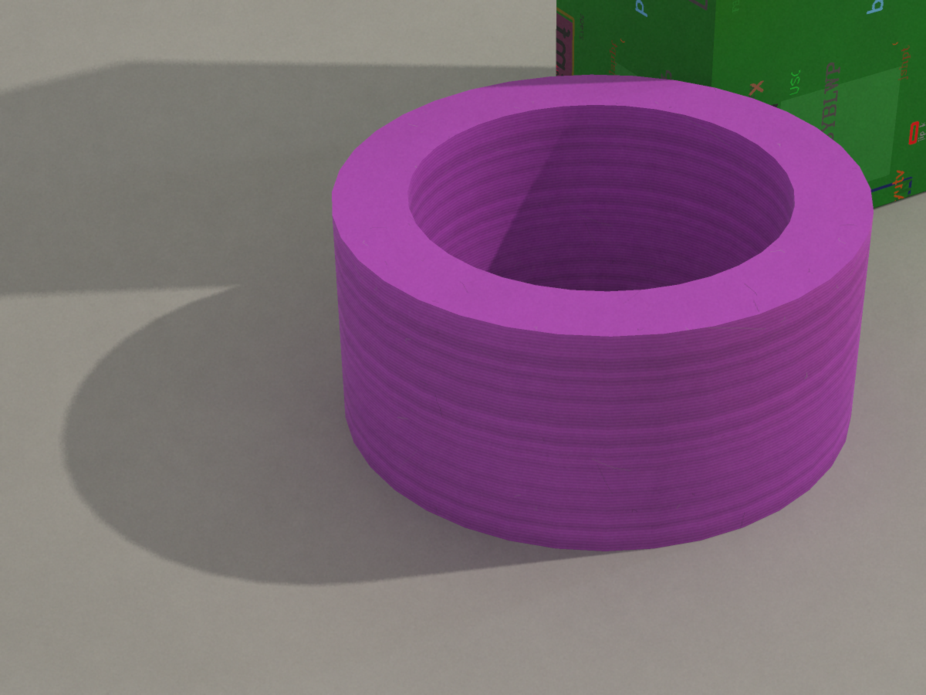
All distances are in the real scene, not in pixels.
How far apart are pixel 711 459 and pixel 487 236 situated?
0.090 meters

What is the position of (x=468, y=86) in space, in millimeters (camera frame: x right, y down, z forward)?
(1, -72, 533)

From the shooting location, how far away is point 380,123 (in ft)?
1.688

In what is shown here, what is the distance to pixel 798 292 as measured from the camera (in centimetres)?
34.8

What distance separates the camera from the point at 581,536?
1.188 feet

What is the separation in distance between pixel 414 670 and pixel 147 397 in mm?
103

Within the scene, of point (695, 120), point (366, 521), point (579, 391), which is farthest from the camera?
point (695, 120)

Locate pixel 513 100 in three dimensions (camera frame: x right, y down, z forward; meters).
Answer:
(0.011, -0.053, 0.416)

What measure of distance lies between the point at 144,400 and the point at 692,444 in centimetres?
12.3

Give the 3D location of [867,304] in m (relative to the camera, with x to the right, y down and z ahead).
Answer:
(0.091, -0.010, 0.434)

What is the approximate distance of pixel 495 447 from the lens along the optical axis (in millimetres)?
356

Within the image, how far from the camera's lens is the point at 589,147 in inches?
16.49

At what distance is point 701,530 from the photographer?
14.34 inches

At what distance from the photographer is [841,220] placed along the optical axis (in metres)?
0.370

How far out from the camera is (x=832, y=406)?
1.226ft

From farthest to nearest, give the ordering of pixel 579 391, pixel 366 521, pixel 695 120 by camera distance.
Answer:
pixel 695 120
pixel 366 521
pixel 579 391

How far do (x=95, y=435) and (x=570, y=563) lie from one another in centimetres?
10.5

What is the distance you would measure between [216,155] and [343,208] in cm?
13.2

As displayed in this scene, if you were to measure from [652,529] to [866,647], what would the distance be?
45 mm

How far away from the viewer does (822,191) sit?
38.0 cm

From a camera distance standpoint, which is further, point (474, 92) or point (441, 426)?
point (474, 92)

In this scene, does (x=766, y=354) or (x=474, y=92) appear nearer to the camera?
(x=766, y=354)
